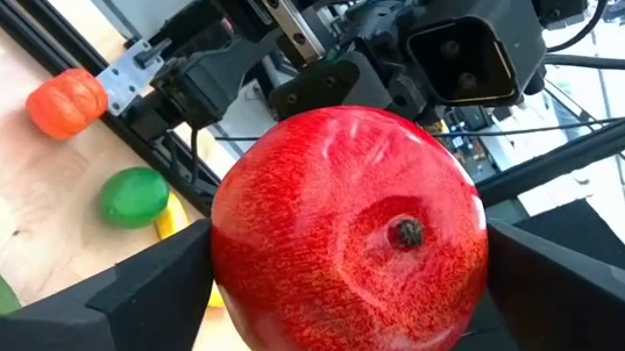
1. Out of the surface at column 94, row 62 and the surface at column 517, row 5, which one is the farther away?
A: the surface at column 94, row 62 B: the surface at column 517, row 5
A
2. So how far away from us is the surface at column 191, row 124 in this picture?
A: 0.30m B: 0.50m
B
3. Say which is nearer to the lens: the surface at column 444, row 26 or the surface at column 141, row 28.
A: the surface at column 444, row 26 B: the surface at column 141, row 28
A
4. Range to the surface at column 574, row 314?
A: 0.07m B: 0.10m C: 0.16m D: 0.24m
A
5. What's the depth to the surface at column 303, row 130?
A: 0.16m B: 0.09m
B
